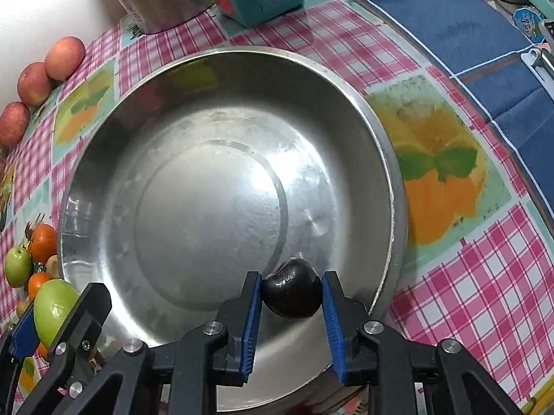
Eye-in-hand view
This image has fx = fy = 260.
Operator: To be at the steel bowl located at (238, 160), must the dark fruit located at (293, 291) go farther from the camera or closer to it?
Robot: farther
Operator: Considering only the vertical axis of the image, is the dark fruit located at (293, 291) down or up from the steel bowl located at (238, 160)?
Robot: down
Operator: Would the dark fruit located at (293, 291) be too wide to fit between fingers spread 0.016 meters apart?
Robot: yes
